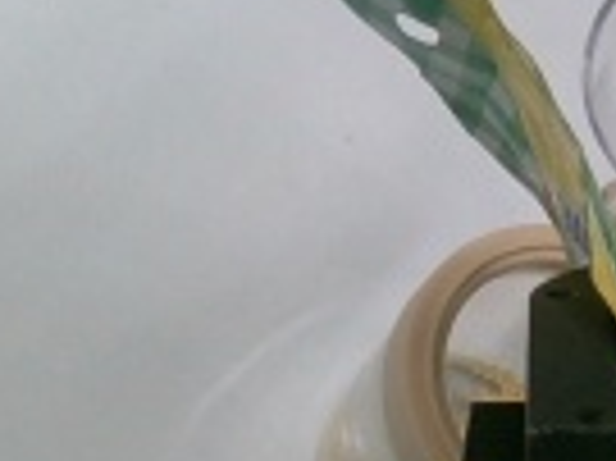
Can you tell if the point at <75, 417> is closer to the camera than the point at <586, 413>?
No.
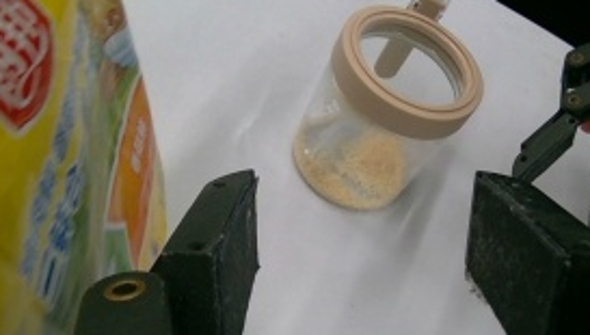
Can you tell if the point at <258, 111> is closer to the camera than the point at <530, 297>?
No.
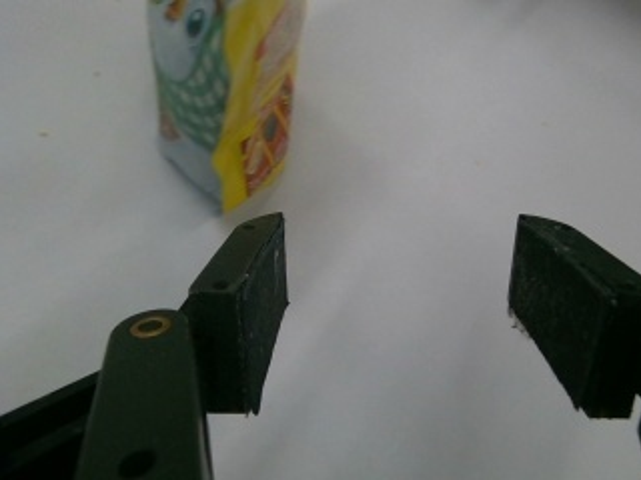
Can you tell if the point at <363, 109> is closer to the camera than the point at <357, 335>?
No.
